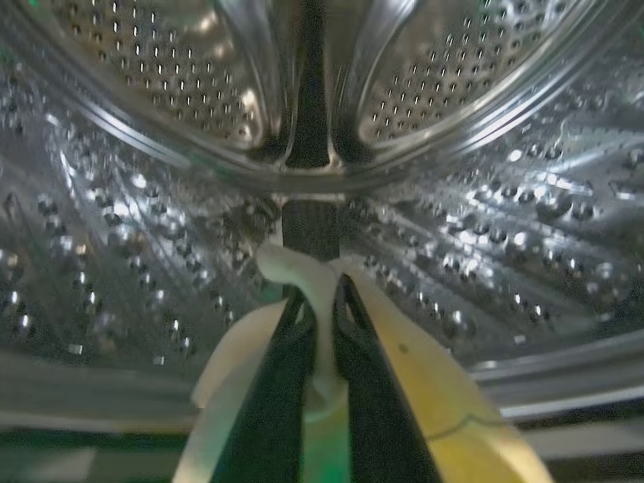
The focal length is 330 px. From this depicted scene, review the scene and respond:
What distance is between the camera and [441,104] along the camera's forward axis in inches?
12.16

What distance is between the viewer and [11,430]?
0.407ft

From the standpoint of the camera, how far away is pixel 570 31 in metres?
0.245

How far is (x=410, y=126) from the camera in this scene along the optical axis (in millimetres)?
327

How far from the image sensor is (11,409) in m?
0.127

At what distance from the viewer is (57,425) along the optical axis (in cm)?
13.5

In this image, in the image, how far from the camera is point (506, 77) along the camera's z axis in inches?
11.27
